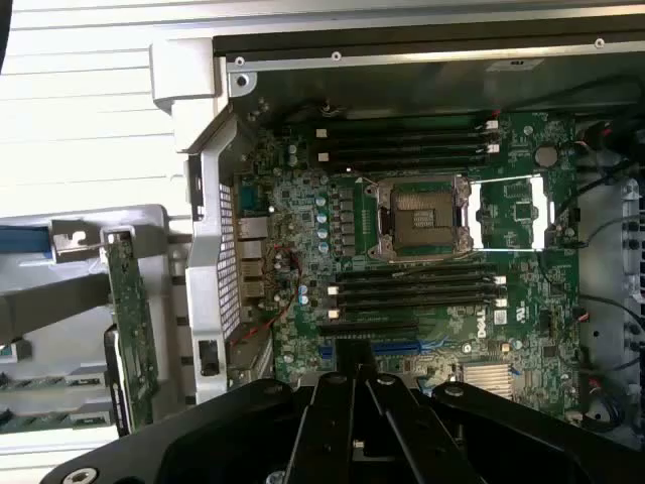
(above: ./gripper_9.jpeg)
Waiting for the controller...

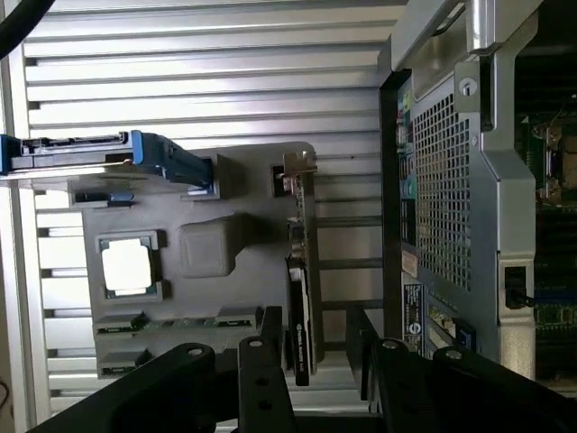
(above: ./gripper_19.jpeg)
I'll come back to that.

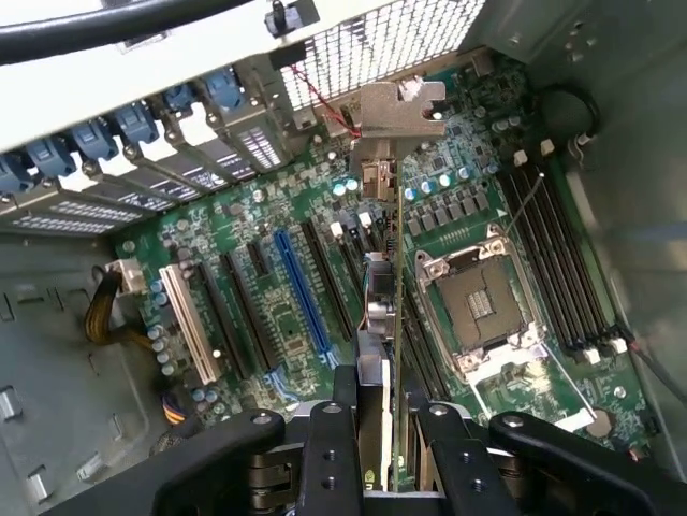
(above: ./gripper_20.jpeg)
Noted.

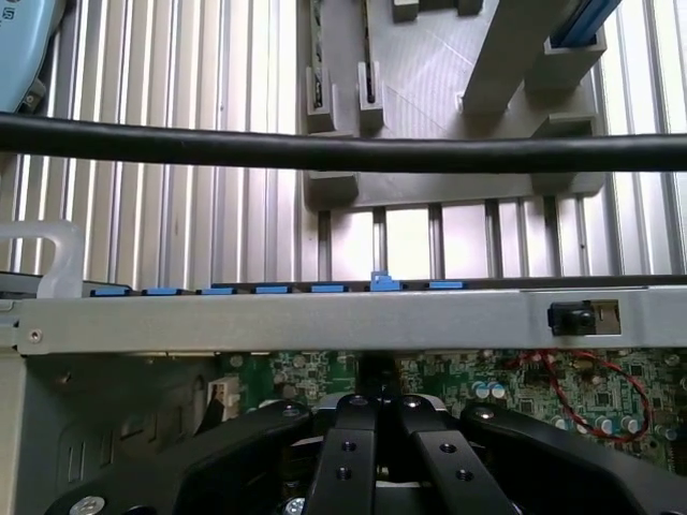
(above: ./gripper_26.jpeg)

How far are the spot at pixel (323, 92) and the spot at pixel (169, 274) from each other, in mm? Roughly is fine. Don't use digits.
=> One hundred seventy millimetres
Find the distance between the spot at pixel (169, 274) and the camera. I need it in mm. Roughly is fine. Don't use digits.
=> Three hundred seven millimetres
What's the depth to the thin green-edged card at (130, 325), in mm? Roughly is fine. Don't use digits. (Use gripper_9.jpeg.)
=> Three hundred fourteen millimetres
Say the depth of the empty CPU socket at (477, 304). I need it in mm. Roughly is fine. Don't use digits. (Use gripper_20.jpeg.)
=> Three hundred two millimetres
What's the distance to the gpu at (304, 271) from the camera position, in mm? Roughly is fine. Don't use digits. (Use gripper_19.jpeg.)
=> Two hundred fifty-three millimetres
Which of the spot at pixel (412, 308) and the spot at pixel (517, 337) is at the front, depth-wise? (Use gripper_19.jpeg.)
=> The spot at pixel (517, 337)
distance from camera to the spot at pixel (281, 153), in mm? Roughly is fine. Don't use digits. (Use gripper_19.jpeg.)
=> Three hundred twenty-four millimetres
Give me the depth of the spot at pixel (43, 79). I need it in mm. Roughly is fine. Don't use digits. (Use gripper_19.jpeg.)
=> Three hundred thirty-three millimetres
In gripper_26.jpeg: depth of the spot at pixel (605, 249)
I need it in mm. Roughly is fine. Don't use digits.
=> Two hundred eighty-six millimetres
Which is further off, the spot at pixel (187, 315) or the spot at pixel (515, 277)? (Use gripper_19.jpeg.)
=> The spot at pixel (187, 315)
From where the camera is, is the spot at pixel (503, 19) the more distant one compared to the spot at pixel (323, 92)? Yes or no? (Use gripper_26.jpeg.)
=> No
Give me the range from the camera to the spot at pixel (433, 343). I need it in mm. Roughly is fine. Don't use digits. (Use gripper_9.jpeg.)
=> Three hundred fifty-eight millimetres
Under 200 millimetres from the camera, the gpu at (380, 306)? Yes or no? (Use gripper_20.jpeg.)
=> Yes
